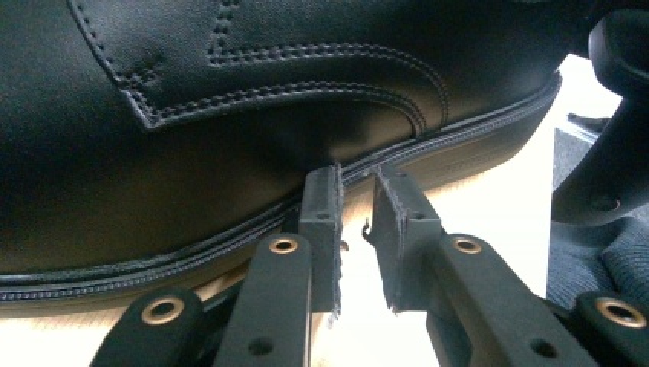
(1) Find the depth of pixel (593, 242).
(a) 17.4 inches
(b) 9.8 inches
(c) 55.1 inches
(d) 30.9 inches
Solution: b
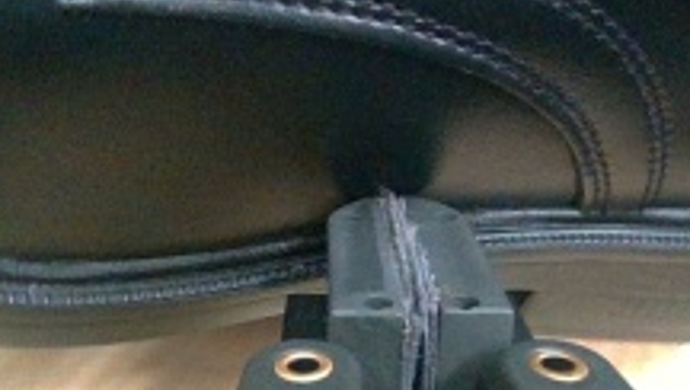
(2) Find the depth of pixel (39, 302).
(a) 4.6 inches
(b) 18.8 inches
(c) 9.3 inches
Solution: a
